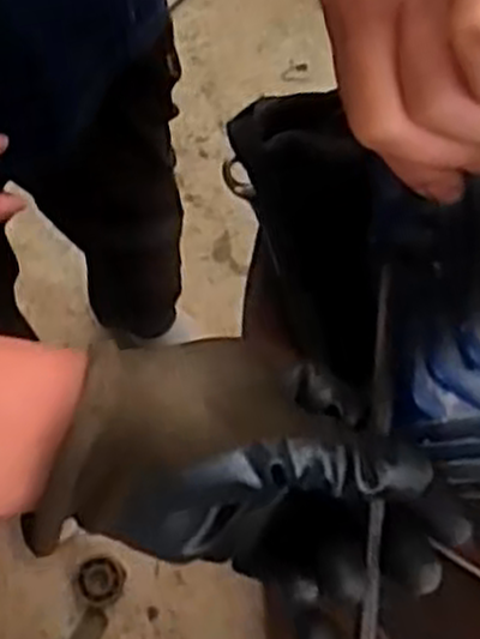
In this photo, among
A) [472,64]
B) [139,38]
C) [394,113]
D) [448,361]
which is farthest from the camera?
[139,38]

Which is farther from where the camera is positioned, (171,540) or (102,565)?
(102,565)

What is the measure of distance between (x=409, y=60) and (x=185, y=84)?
1612 mm

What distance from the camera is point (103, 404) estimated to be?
14.47 inches

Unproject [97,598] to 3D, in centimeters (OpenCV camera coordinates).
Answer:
(-21.7, 41.4, 147.7)

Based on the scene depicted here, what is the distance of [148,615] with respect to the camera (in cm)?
146.7

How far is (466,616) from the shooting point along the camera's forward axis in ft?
1.964

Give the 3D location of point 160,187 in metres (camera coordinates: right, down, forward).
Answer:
(-0.091, -0.151, 1.063)

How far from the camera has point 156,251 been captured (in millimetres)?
1145

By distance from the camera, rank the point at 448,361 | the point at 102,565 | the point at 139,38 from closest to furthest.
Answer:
the point at 448,361 → the point at 139,38 → the point at 102,565

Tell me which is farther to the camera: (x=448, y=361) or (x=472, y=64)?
(x=448, y=361)

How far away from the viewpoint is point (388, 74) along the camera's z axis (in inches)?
12.47

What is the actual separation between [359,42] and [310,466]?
0.546 feet

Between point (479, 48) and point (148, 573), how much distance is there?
51.26 inches

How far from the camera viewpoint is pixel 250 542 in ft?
1.397

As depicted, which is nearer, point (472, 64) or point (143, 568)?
point (472, 64)

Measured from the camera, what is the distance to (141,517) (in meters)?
0.394

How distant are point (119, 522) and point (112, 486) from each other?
2.1 cm

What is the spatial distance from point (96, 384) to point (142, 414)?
0.021 metres

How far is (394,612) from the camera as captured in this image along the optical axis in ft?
1.953

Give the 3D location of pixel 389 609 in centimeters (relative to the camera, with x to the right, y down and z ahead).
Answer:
(8.5, 16.7, 59.6)

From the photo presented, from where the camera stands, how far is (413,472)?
0.396m

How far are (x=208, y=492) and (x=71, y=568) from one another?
1.170m
